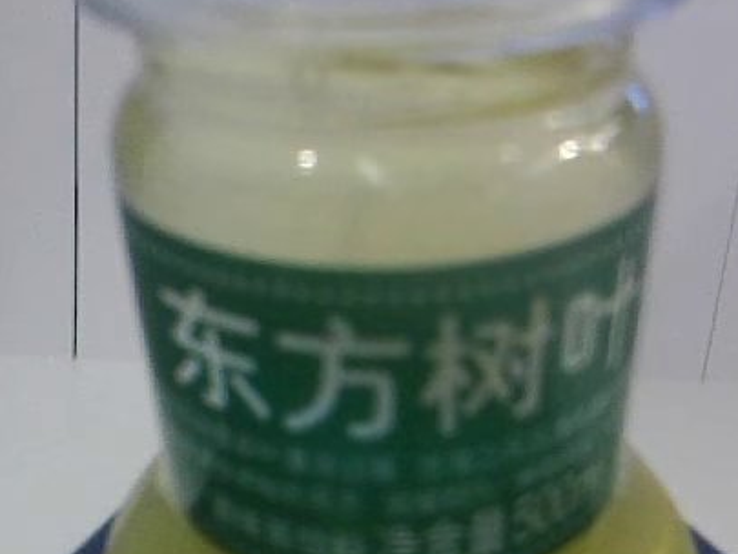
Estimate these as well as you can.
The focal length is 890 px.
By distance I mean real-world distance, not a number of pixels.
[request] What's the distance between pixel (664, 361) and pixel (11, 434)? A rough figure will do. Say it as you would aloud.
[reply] seventy-four centimetres
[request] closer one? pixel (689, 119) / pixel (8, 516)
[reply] pixel (8, 516)
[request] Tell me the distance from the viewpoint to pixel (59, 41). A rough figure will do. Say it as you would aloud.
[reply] eighty-four centimetres
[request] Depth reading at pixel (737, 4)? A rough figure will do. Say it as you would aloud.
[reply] ninety-three centimetres
